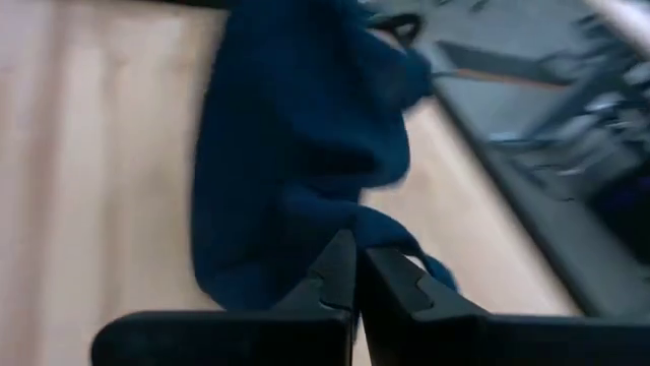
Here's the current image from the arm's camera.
What is the distance between the camera and the spot at column 68, row 251? It's roughly 0.27 meters from the lens.
What is the distance between the camera and the spot at column 17, row 60? It's roughly 0.36 meters from the lens.
What is the distance between the camera and the spot at column 123, row 243? It's roughly 0.28 meters from the lens.
